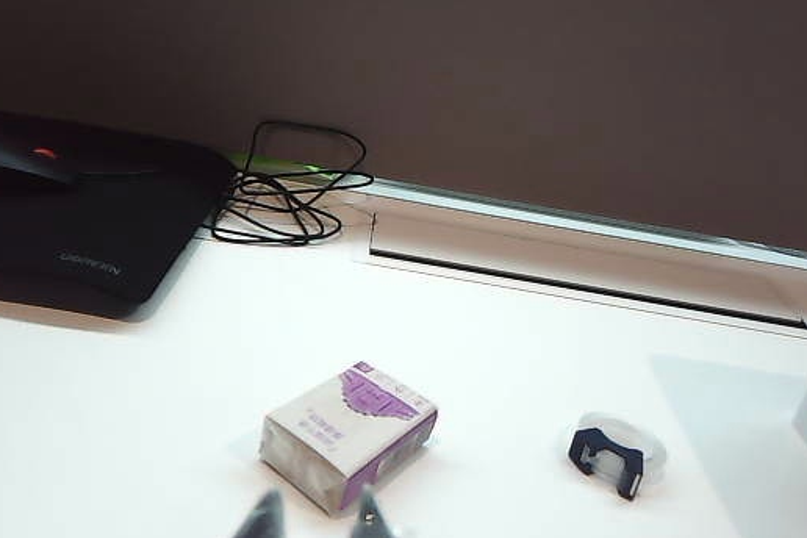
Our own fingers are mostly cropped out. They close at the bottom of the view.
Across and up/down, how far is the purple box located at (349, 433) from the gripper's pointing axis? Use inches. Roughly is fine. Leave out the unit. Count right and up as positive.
(-1, -7)
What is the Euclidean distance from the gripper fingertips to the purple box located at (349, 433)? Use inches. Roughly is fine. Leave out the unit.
10
